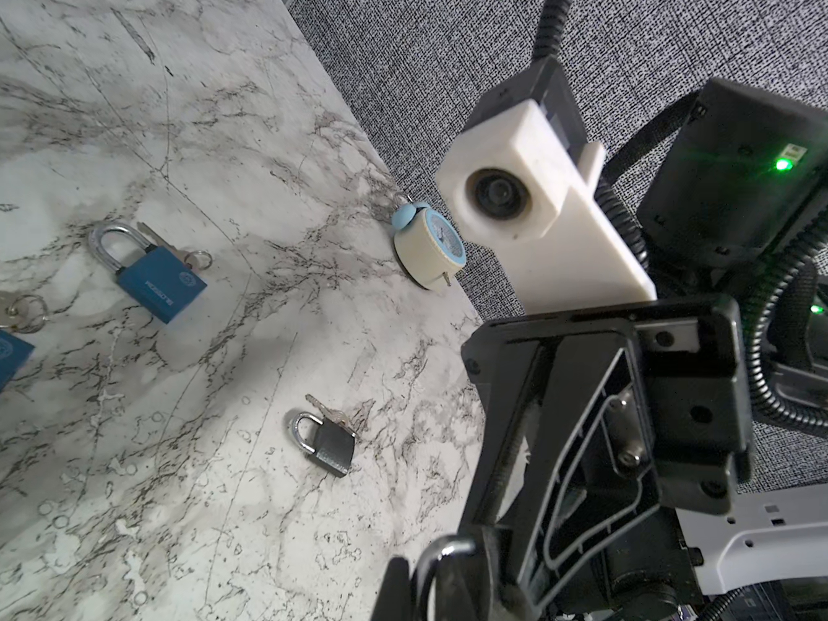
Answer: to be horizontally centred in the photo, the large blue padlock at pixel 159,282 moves right.
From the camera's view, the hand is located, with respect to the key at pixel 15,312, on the right.
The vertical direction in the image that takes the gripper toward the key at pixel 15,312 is up.
